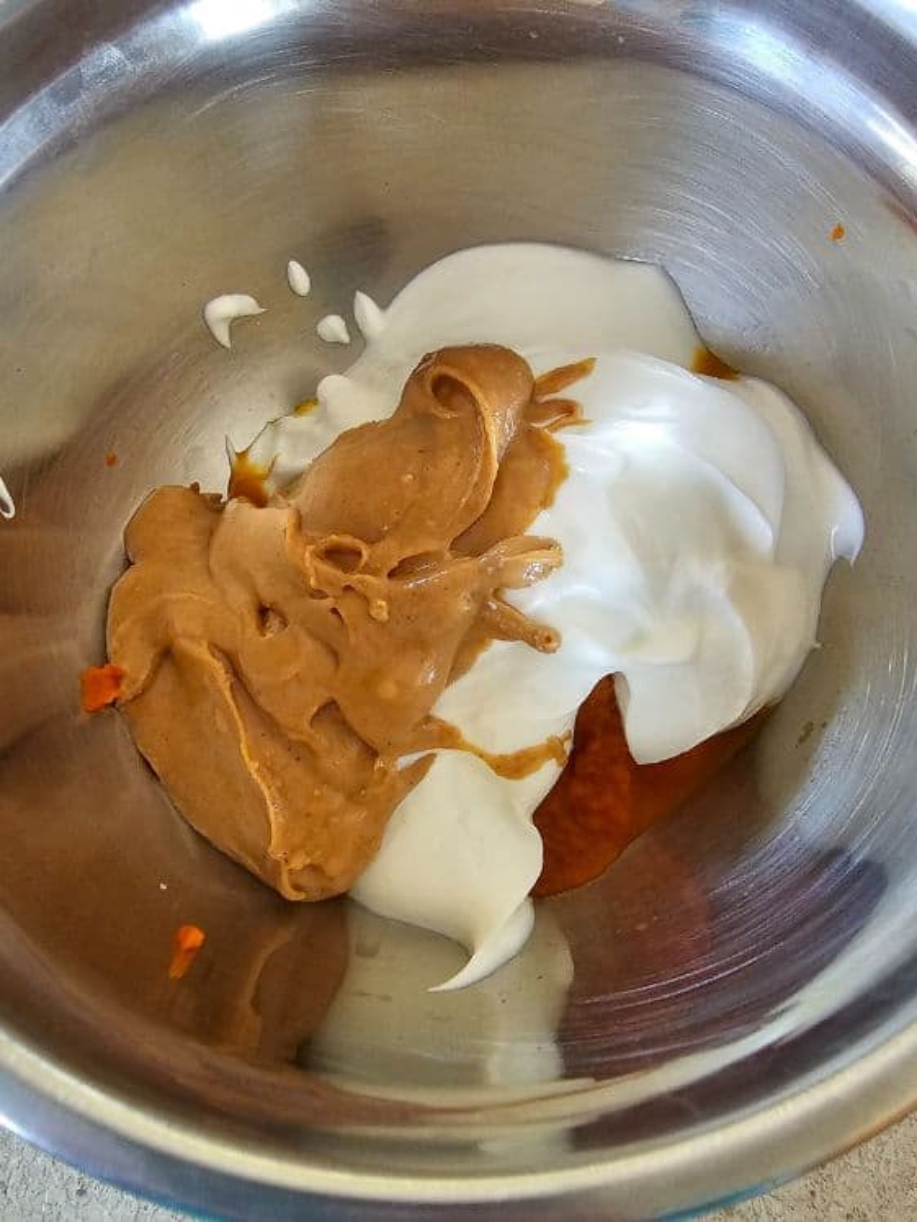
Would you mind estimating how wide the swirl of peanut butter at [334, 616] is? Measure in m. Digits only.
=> 0.07
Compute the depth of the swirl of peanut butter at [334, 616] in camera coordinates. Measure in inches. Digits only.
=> 13
